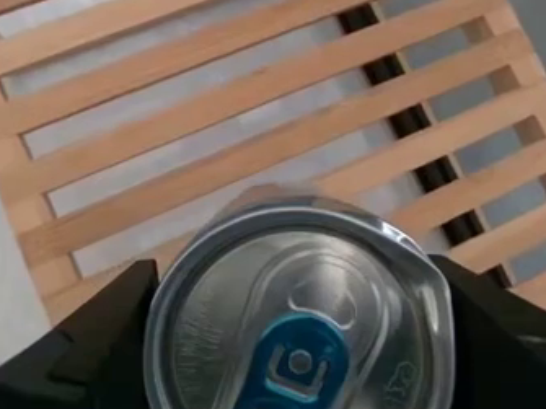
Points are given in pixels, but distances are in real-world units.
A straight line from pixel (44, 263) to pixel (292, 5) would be 158 millimeters long.
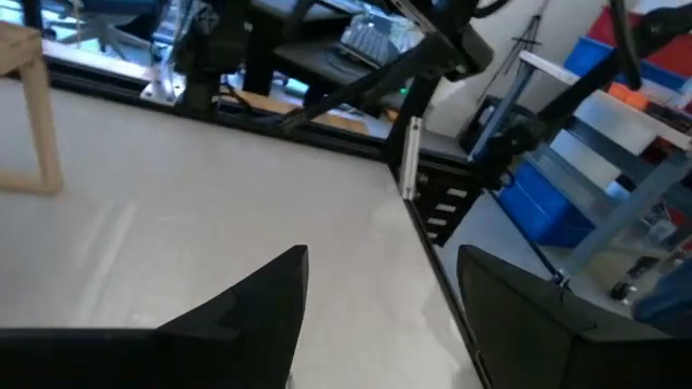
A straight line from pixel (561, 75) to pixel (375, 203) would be 2118 millimeters long.
